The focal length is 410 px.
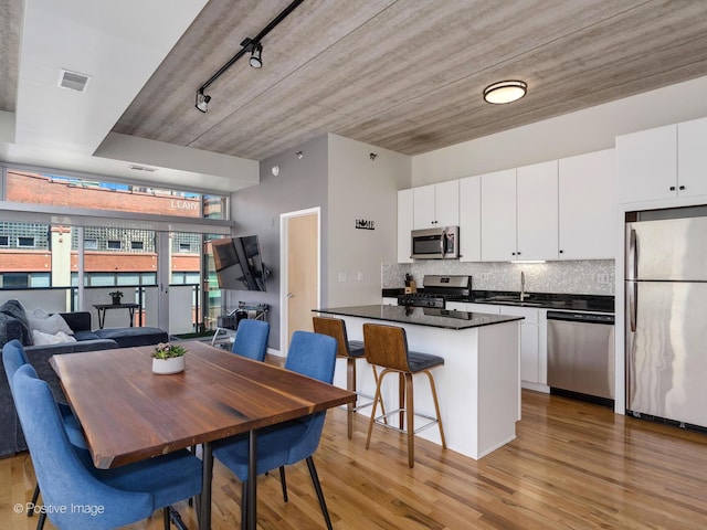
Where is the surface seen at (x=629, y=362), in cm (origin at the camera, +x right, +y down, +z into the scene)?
(242, 86, 363)

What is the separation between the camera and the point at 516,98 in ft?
12.6

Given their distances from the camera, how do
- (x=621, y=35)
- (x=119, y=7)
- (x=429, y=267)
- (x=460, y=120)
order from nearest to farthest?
(x=119, y=7)
(x=621, y=35)
(x=460, y=120)
(x=429, y=267)

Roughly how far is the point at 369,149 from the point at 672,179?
3422mm

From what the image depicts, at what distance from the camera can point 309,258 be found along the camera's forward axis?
226 inches

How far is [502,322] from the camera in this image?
298 centimetres

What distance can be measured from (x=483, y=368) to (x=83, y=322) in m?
5.15

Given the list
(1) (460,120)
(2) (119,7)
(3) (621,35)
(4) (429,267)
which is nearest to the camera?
(2) (119,7)

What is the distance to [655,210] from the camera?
3.57 m

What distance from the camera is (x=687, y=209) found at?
3400mm

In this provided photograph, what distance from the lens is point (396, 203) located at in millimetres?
6000

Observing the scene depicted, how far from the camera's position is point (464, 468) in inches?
105

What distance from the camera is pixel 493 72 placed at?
3.65 meters

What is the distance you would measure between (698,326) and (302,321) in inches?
171

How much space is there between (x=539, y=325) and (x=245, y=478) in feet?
11.5

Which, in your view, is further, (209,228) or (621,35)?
(209,228)

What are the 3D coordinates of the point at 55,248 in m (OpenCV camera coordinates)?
(-4.19, -0.23, 5.82)

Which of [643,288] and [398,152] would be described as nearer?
[643,288]

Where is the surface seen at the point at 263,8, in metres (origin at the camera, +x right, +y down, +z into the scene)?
(-0.61, -1.73, 2.79)

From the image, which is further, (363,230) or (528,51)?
(363,230)

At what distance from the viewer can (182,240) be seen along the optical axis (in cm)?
696

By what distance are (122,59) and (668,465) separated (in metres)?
4.47

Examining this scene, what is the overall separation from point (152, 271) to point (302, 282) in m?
2.66
